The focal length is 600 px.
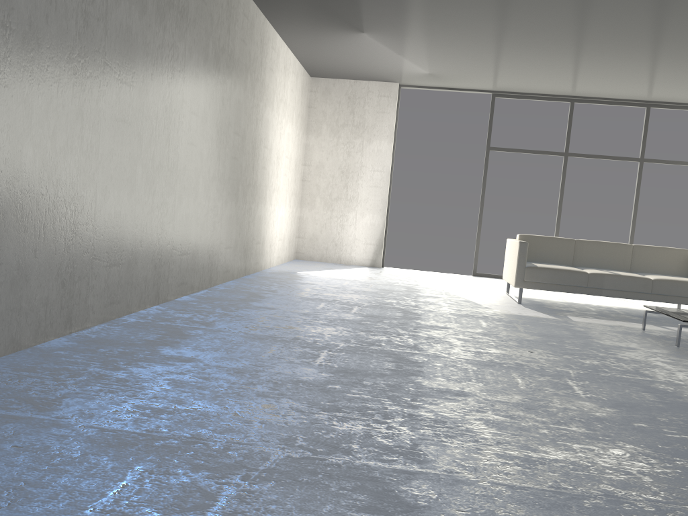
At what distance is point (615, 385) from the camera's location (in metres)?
2.87

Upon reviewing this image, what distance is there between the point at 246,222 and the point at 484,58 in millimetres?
3117

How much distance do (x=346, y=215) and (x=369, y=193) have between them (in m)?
0.43

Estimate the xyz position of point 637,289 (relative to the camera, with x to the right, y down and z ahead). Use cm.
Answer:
(270, 29, 549)

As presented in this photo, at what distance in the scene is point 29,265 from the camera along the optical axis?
2.56 metres

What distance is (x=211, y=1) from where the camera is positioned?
432 cm

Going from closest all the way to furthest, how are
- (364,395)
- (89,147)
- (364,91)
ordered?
(364,395), (89,147), (364,91)

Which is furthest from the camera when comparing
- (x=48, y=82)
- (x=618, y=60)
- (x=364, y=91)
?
(x=364, y=91)

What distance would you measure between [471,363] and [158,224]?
2117 millimetres

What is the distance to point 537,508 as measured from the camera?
154cm

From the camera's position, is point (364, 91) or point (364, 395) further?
point (364, 91)

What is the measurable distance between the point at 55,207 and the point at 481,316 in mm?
3182

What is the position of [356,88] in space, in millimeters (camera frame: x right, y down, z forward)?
(168, -2291, 8046)

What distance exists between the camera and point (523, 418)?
2.26 metres

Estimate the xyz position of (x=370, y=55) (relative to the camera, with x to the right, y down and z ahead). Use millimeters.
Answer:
(300, -2288, 6728)

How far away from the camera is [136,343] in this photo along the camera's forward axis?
2.86 m

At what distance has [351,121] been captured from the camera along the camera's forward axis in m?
8.09

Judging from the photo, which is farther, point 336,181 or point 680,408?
point 336,181

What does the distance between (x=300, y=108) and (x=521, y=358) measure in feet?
17.3

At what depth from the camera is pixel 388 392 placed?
2.43m

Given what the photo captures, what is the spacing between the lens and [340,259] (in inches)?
324

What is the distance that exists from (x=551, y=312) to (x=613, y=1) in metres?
2.56

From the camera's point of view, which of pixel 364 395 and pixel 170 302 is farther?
pixel 170 302
